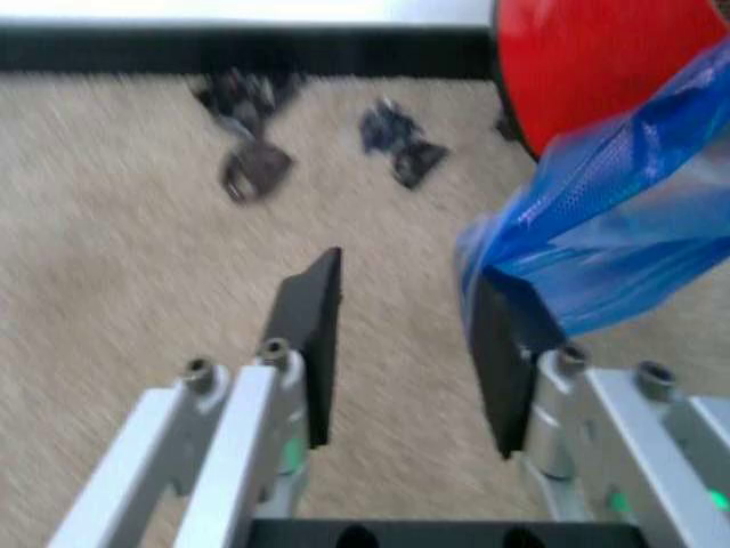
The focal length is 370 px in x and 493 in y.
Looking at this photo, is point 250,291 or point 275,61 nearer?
point 250,291

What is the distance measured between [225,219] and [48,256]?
15.2 cm

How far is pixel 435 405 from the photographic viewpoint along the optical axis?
0.926 feet

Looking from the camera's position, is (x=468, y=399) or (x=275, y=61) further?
(x=275, y=61)

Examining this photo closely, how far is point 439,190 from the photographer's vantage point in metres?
0.385

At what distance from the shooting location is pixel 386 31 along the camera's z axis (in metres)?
0.429

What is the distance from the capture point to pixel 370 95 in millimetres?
445

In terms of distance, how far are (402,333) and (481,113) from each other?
25.1cm

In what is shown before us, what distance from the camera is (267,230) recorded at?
34.8 centimetres

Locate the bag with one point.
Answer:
(603,228)

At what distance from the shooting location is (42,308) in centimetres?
29.9

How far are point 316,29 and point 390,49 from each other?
89 millimetres

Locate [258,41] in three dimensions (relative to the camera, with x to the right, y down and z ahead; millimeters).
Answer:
(-121, -203, 427)

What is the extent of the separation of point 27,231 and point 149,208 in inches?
4.10

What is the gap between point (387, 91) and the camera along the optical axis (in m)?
0.449

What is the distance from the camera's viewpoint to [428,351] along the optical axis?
0.992 feet

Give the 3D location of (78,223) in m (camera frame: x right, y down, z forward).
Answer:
(-0.265, -0.036, 0.341)
